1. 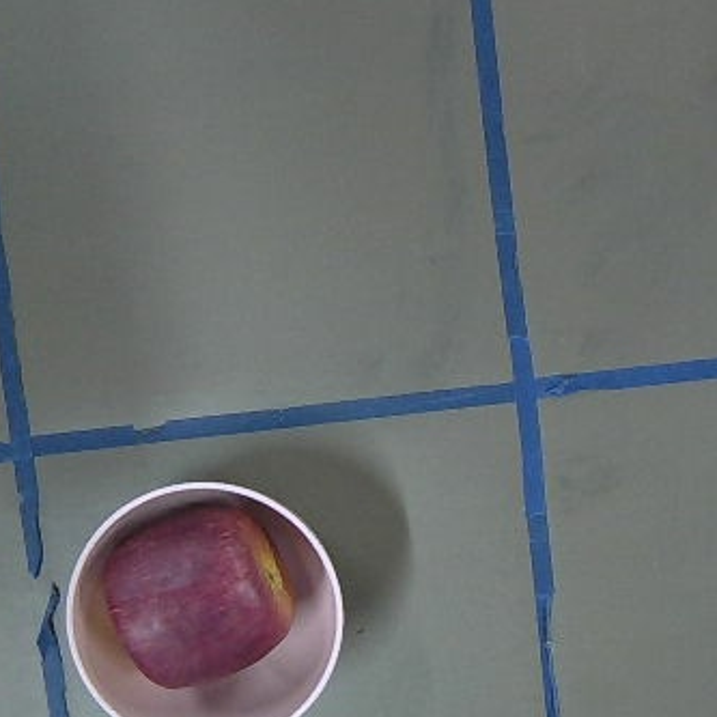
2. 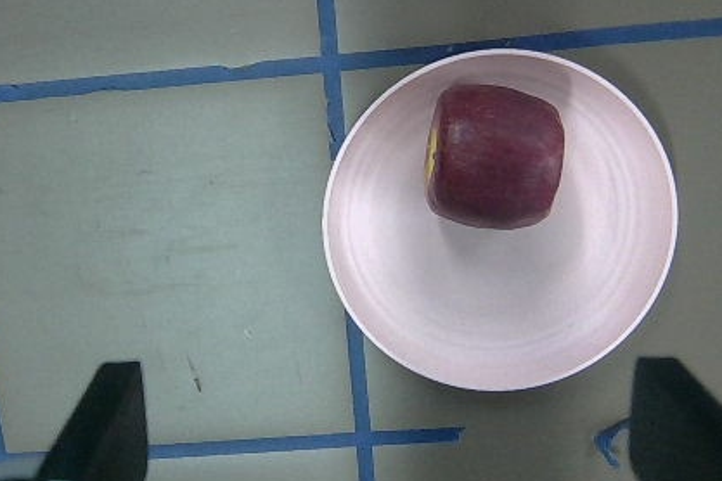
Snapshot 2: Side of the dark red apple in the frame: right.
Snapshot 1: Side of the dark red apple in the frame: left.
